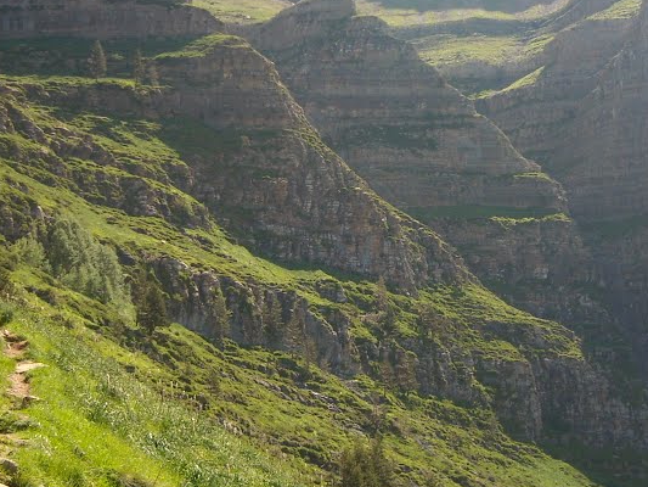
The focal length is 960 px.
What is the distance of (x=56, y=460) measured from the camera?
18797 mm

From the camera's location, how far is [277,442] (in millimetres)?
79574

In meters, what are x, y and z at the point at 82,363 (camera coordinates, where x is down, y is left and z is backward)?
(4.03, 8.17, -32.37)

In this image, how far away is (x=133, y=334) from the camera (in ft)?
260

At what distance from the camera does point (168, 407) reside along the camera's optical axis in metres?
35.8

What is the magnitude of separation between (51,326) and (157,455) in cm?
2005

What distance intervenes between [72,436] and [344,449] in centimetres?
5575

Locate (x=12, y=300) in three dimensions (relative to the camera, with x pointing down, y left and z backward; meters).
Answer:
(2.78, 15.37, -47.17)

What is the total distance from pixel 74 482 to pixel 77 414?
526 cm

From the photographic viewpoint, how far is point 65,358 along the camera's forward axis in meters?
30.6

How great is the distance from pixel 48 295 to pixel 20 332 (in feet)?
133

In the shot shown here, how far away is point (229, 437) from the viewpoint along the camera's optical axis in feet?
128

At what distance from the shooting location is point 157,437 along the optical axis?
26677mm

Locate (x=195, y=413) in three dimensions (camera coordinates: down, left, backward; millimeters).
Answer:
(7923, 6048, -45154)

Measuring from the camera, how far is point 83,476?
18.5m

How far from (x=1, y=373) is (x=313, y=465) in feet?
177

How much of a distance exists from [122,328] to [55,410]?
56.6 m

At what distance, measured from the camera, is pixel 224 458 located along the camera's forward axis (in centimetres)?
3087
